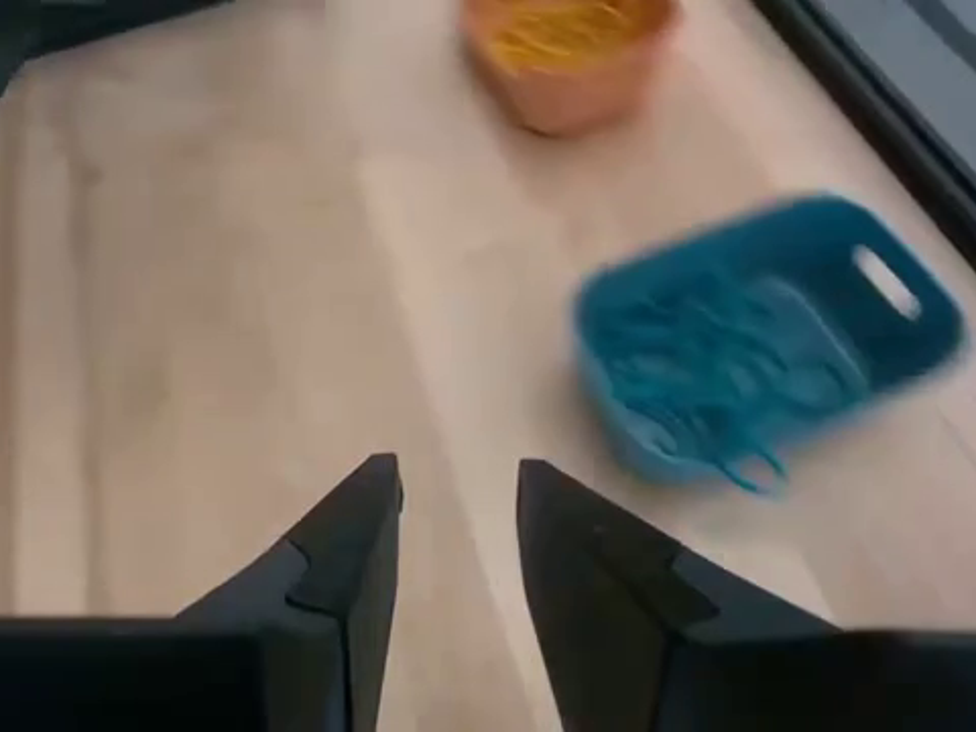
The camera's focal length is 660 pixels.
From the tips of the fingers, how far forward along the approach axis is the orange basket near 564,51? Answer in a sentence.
Counting only the direction the gripper points, the orange basket near 564,51 is ahead of the jaw tips by 38.5 cm.
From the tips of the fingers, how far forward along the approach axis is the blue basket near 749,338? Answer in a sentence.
Counting only the direction the gripper points, the blue basket near 749,338 is ahead of the jaw tips by 22.9 cm.
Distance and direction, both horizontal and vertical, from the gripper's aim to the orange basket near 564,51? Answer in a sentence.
Pointing the fingers straight at the orange basket near 564,51 calls for a shift of 9.5 cm right and 10.0 cm up.
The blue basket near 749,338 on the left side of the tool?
no
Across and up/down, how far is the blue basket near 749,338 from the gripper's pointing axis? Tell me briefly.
The gripper should go 16.8 cm right and 4.9 cm down.
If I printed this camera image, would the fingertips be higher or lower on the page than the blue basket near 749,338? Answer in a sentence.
In the camera image, the fingertips appear lower than the blue basket near 749,338.
